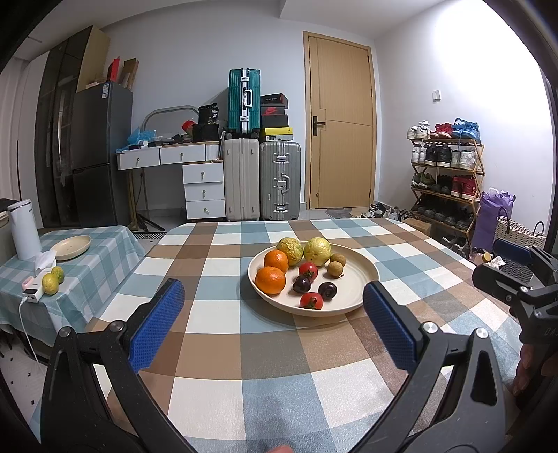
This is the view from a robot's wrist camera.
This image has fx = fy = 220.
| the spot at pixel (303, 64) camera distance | 2.37 m |
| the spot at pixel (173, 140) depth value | 2.06 m |
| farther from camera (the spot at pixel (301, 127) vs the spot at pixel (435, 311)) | the spot at pixel (301, 127) |
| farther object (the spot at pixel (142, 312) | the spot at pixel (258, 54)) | the spot at pixel (258, 54) |
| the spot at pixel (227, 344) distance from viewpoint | 0.23 m |
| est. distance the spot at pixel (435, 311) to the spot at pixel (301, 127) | 2.75 m |
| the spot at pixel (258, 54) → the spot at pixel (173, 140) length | 1.62 m |
